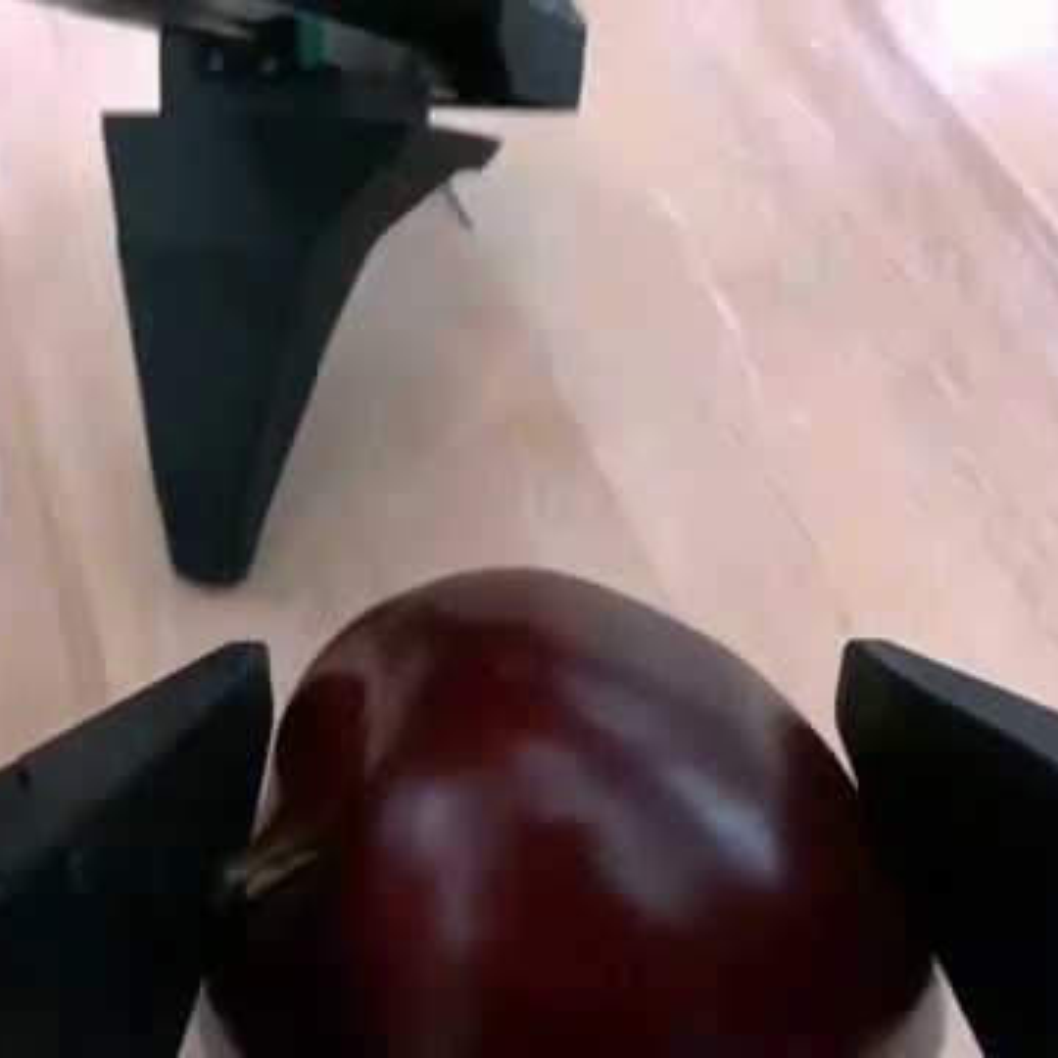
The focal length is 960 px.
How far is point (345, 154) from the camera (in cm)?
13.2
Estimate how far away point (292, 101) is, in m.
0.134
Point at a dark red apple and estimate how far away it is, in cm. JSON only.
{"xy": [556, 871], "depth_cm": 7.7}
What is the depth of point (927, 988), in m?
0.088
